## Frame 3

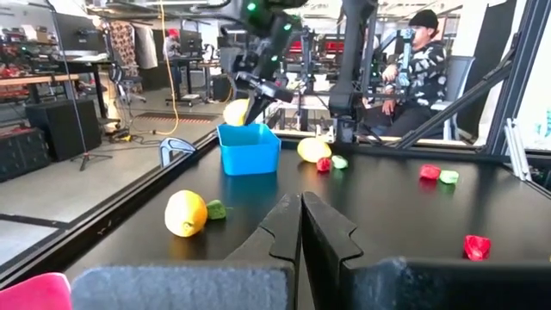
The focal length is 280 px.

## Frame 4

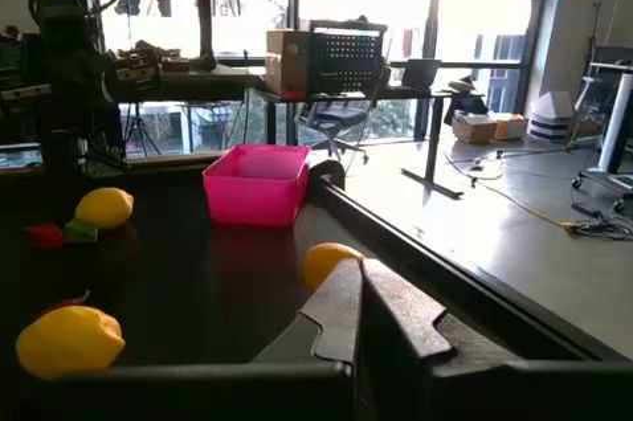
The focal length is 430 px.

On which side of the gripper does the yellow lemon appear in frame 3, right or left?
Left.
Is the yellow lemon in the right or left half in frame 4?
Left.
